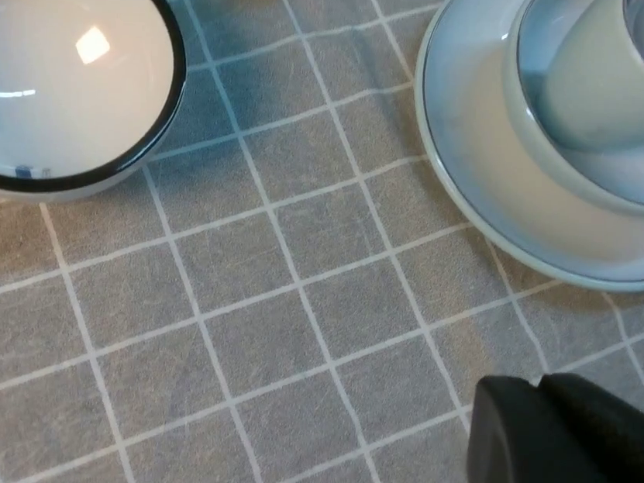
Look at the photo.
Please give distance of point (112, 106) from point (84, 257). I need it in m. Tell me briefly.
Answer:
Measured in 3D, the distance from point (112, 106) to point (84, 257) is 0.066 meters.
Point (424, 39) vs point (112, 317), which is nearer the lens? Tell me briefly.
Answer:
Comparing point (424, 39) with point (112, 317), the nearer to the camera is point (112, 317).
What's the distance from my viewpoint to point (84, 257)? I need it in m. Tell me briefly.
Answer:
Point (84, 257) has a depth from the camera of 0.295 meters.
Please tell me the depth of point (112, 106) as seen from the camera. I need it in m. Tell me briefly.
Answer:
Point (112, 106) sits 0.283 meters from the camera.
